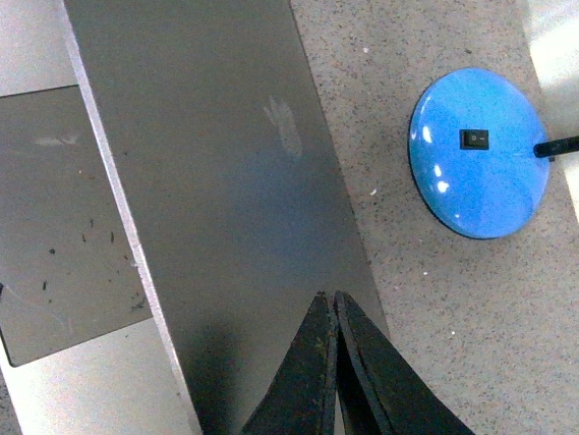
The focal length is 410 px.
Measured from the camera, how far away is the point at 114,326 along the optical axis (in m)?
0.221

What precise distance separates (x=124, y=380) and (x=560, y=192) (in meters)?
0.382

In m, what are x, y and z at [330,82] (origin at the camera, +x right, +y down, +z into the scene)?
(0.029, -0.097, 0.288)

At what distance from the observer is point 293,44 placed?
0.257 metres

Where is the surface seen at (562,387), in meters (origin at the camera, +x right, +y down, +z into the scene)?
(0.233, 0.145, 0.344)

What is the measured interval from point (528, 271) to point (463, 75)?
0.566ft

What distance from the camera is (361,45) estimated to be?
30.0 cm

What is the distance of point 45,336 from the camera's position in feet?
0.688

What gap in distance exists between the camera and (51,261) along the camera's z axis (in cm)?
21.3

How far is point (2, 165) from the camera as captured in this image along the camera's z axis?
0.209 metres

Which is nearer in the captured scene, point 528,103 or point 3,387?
point 3,387

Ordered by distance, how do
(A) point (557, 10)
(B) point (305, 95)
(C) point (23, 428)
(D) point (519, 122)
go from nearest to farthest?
1. (C) point (23, 428)
2. (B) point (305, 95)
3. (D) point (519, 122)
4. (A) point (557, 10)

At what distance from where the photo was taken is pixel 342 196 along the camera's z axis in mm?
270

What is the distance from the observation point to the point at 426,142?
298 millimetres

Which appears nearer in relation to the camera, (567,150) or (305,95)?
(305,95)

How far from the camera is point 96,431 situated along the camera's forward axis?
0.215m

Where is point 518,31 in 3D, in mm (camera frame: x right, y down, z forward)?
(207, -169, 362)

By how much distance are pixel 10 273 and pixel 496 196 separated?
0.322 meters

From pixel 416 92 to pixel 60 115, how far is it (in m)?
0.248

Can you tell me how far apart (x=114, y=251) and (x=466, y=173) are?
24.5 centimetres

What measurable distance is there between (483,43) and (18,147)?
35.7cm

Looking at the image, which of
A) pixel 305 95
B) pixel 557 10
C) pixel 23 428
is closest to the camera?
pixel 23 428

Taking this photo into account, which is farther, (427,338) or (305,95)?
(427,338)
